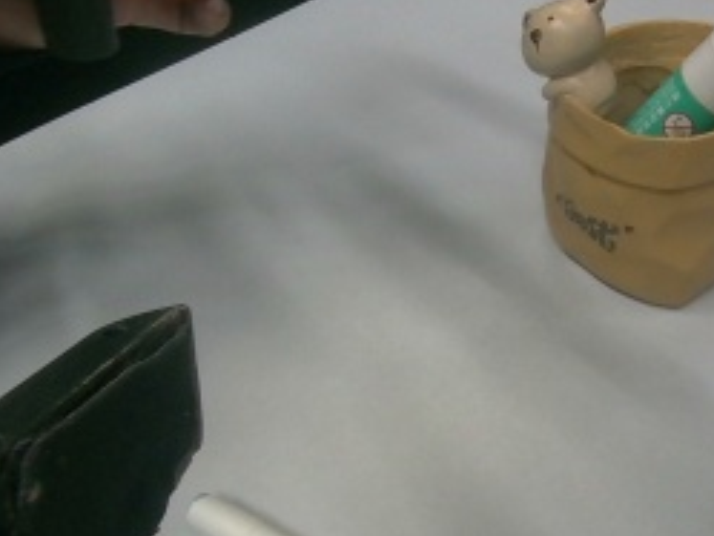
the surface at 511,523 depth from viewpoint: 0.184 m.
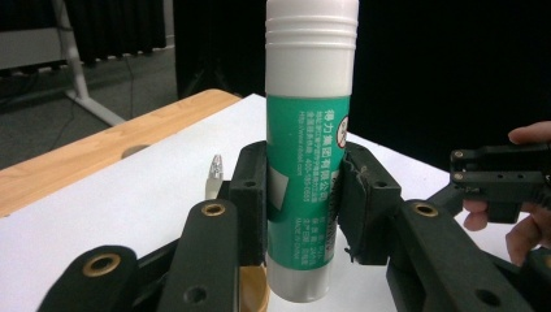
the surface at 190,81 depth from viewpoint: 1.437 m.
